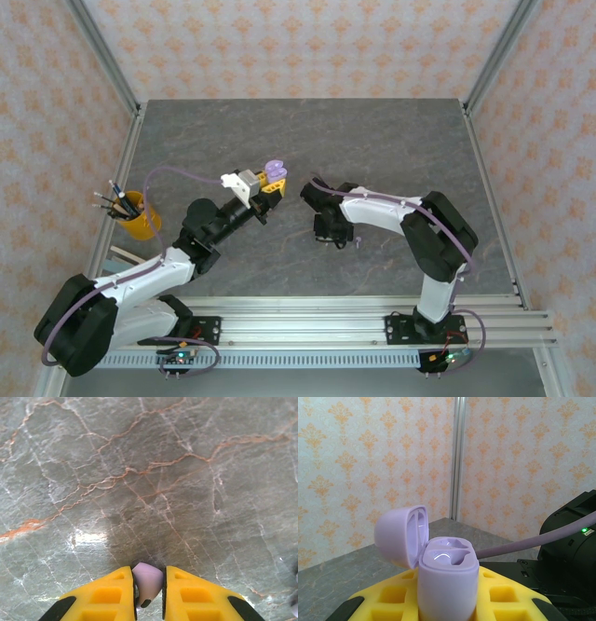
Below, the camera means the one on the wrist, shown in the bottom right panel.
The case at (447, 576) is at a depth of 5.7 centimeters.
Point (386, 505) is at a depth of 65.2 centimeters.
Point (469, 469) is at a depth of 84.8 centimeters.
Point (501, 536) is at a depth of 81.0 centimeters.
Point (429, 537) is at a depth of 71.2 centimeters.
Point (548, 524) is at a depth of 17.8 centimeters.
